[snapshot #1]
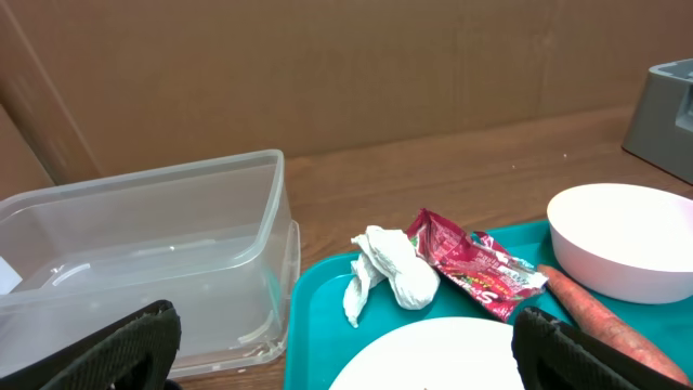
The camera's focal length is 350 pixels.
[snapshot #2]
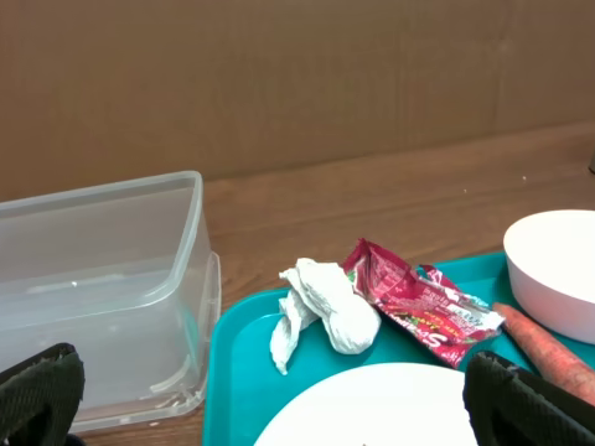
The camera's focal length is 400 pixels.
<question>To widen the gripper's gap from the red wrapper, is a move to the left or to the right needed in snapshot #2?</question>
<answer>left</answer>
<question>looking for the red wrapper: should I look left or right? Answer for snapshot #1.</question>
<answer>right</answer>
